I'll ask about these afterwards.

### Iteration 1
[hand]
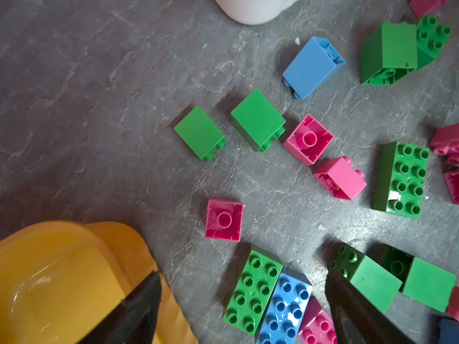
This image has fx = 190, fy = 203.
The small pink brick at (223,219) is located 3 inches from the end effector's fingertips.

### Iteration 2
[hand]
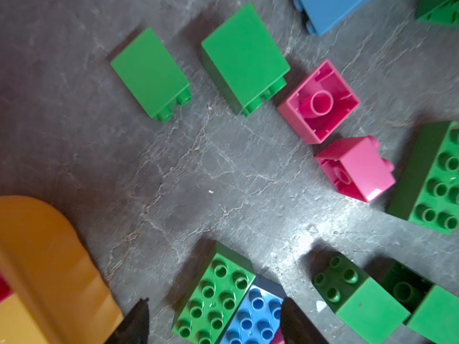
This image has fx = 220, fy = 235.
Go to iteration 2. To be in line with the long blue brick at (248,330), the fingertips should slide 1 inch right.
